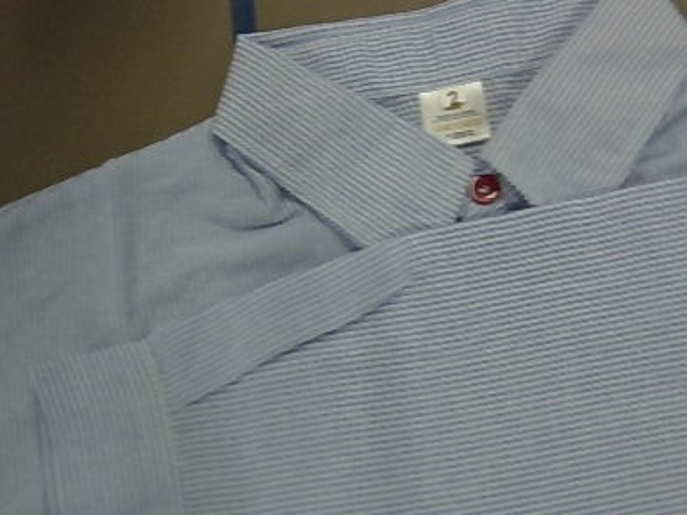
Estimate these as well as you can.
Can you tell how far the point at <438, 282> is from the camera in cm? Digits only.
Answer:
31.6
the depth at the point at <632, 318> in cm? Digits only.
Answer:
31.2
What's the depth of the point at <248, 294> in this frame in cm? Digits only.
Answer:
32.0
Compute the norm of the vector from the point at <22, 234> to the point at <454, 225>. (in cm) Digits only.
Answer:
17.3
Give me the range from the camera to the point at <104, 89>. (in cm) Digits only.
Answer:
34.6
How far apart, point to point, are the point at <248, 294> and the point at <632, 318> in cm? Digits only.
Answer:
14.5
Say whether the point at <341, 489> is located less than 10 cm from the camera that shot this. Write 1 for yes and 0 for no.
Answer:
0
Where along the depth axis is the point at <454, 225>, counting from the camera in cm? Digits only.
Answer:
31.9
